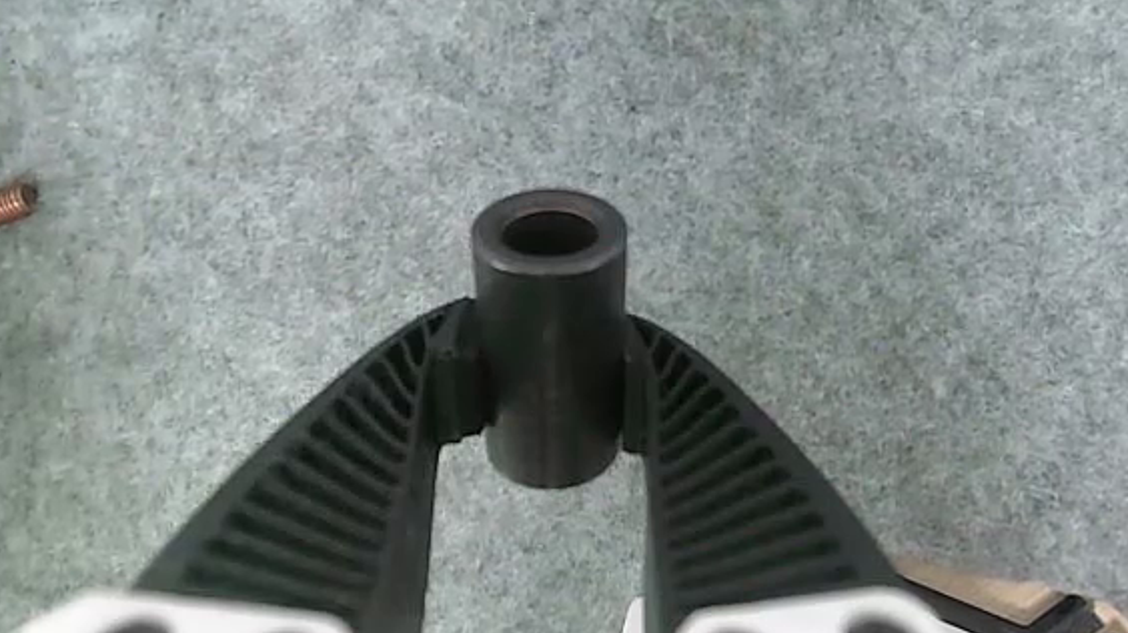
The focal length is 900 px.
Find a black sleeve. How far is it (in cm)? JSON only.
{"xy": [547, 307], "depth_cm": 11.1}
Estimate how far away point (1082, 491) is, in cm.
21.5
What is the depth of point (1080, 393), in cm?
21.6
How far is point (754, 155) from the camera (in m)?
0.230
